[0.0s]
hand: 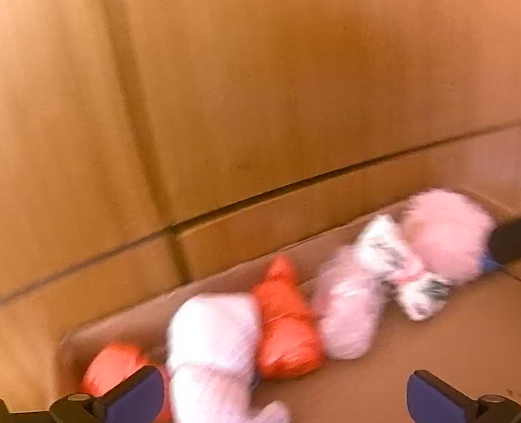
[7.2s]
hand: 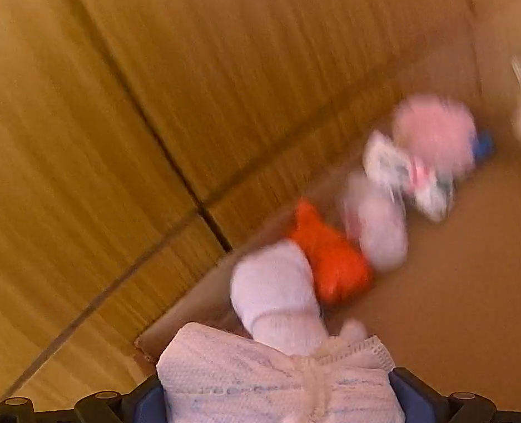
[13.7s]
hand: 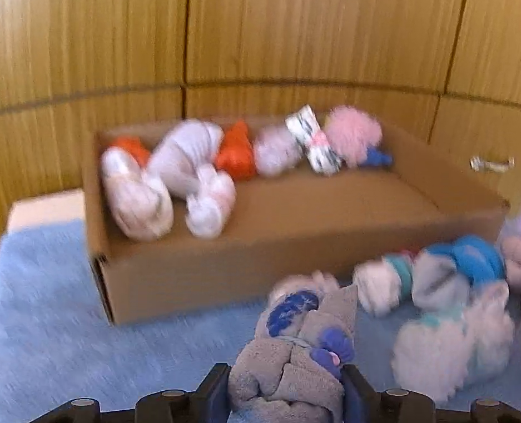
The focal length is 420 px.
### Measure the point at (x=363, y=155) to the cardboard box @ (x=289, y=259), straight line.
~0.210 meters.

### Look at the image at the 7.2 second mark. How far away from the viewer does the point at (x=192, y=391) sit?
~0.114 meters.

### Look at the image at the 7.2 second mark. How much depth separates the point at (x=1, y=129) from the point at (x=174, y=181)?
~0.065 meters.

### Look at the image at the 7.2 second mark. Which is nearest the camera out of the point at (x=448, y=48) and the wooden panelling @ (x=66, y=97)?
The wooden panelling @ (x=66, y=97).

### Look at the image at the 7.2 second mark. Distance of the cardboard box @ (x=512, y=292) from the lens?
~0.183 meters.

